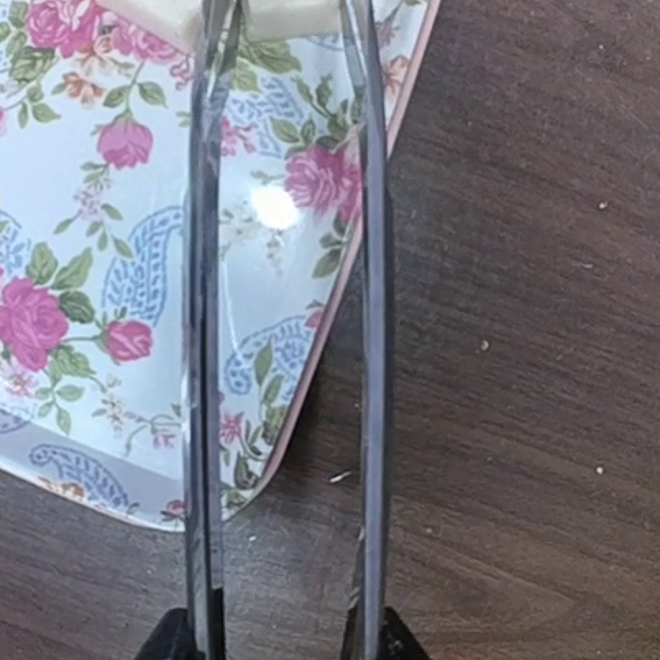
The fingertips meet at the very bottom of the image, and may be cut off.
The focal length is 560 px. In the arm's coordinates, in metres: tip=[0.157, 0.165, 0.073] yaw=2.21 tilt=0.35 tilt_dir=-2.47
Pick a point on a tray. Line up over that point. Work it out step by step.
Tray: pixel (40, 366)
Going straight down, the gripper lands at: (283, 504)
Offset right in the image ~ -0.068 m
Offset up in the image ~ 0.042 m
Image right, in the arm's axes = (cos(yaw), sin(yaw)) = (cos(2.21), sin(2.21)) = (-0.597, 0.803)
Image up, in the arm's axes = (-sin(yaw), cos(yaw)) = (-0.803, -0.597)
Move = offset right * image right + offset up * image up = -0.068 * (-0.597, 0.803) + 0.042 * (-0.803, -0.597) = (0.007, -0.080) m
Target = tip + move = (0.157, 0.165) + (0.007, -0.080) = (0.164, 0.085) m
Length of the move = sqrt(0.007**2 + (-0.080)**2) = 0.080 m
Lined up before the move (within 0.02 m)? 0.080 >= 0.02, so no
